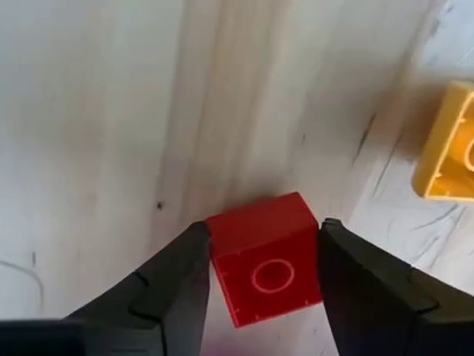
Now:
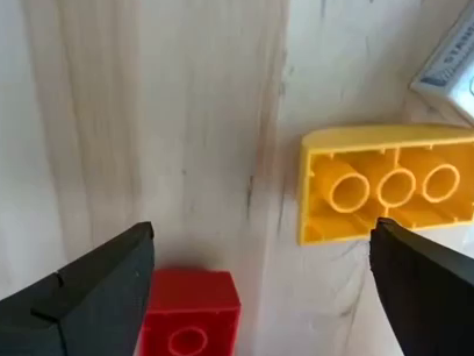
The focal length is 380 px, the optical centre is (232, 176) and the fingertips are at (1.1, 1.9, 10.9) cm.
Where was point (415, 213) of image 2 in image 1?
out of view
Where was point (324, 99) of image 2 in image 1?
[472, 49]
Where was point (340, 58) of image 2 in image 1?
out of view
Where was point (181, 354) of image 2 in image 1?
[268, 289]
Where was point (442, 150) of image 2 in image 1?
out of view
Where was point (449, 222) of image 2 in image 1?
out of view
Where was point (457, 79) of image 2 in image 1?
out of view
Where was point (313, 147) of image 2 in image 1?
[472, 90]
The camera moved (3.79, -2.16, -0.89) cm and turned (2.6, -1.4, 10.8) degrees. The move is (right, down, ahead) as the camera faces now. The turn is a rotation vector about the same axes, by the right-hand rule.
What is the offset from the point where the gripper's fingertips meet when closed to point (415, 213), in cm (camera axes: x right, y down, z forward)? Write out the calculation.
Match in image 1: out of view, so can't triangulate
Depth by eye ≈ 12.6 cm
Right of the camera = (x − centre x) × depth ÷ focal length = (415 − 232) × 12.6 ÷ 380 = 6.1 cm
Down from the camera = (y − centre y) × depth ÷ focal length = (213 − 176) × 12.6 ÷ 380 = 1.2 cm
Offset = (right, down, depth) − fingertips = (6.1, 1.2, 12.6) − (1.1, 1.9, 10.9) = (5.0, -0.7, 1.7) cm
Would the fingertips close on that exact spot? no
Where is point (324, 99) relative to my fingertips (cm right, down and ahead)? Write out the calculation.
Match in image 1: (472, 49)
Lens distortion: small
Without the rotation = (472, 49) rotated by (-2.6, 1.4, -10.8) degrees = (454, 23)
Shift in x = 454 − 324 = 130 px
Pixels from centre = 454 − 232 = 222 px
Depth = (focal length × move right − pixels from centre × move ahead) ÷ shift = (380 × 3.79 − 222 × (-0.89)) ÷ 130 = (1440.2 − (-197.58)) ÷ 130 = 1637.78 ÷ 130 = 12.6 cm
Right of the camera = (x − centre x) × depth ÷ focal length = (324 − 232) × 12.6 ÷ 380 = 3.1 cm
Down from the camera = (y − centre y) × depth ÷ focal length = (99 − 176) × 12.6 ÷ 380 = -2.6 cm
Offset = (right, down, depth) − fingertips = (3.1, -2.6, 12.6) − (1.1, 1.9, 10.9) = (2.0, -4.5, 1.7) cm
Would the fingertips close on that exact spot? no
